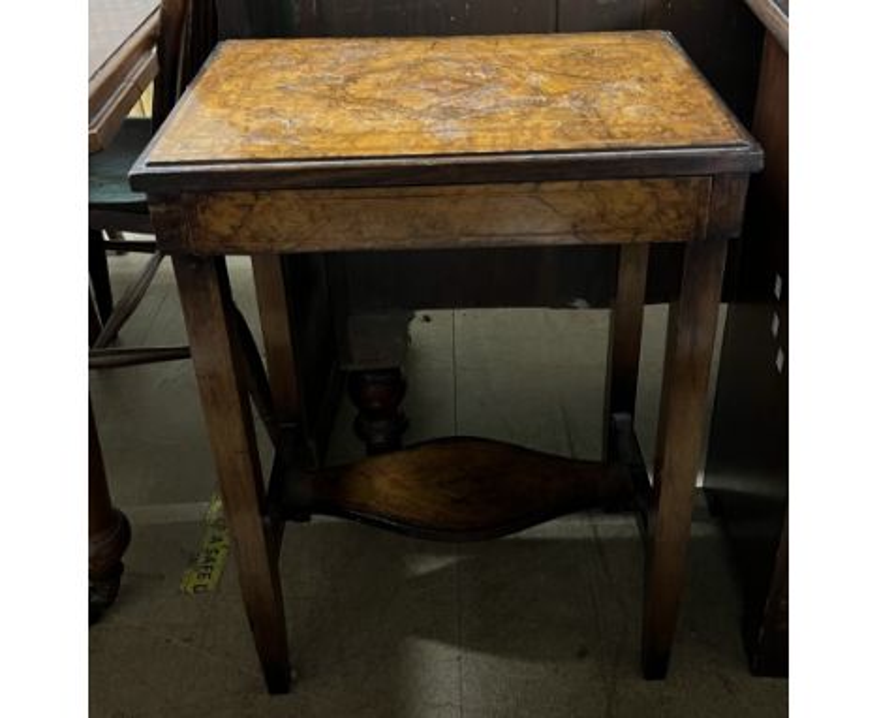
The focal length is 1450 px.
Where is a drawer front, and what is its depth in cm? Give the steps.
Position in the image: (436, 215)
Edges: (154, 222), (707, 207)
Size in pixels = sqrt((707 - 154)**2 + (222 - 207)**2) = 553 px
Physical size ~ 50.9 cm
Depth = focal length * physical size / size in pixels = 1450 * 50.9 / 553 = 133.5 cm
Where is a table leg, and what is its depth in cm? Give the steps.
Position in the image: (680, 442)
Edges: (650, 675), (707, 239)
Size in pixels = sqrt((707 - 650)**2 + (675 - 239)**2) = 440 px
Physical size ~ 45.5 cm
Depth = focal length * physical size / size in pixels = 1450 * 45.5 / 440 = 149.9 cm
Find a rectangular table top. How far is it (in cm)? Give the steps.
Position in the image: (442, 111)
Edges: (166, 123), (724, 106)
Size in pixels = sqrt((724 - 166)**2 + (123 - 106)**2) = 558 px
Physical size ~ 53.9 cm
Depth = focal length * physical size / size in pixels = 1450 * 53.9 / 558 = 140.1 cm
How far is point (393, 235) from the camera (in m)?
1.344
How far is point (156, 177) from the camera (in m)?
1.303
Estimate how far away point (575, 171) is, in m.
1.306
